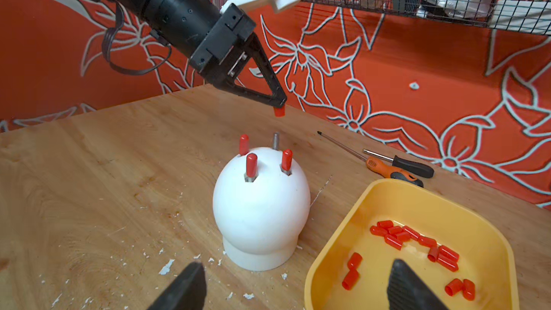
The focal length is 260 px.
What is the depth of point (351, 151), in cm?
56.6
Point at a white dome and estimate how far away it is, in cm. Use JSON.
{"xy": [261, 201], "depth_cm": 27.1}
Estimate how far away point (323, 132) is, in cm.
63.4
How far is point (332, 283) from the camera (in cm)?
29.2
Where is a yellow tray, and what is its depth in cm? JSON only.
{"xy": [370, 289], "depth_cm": 30.0}
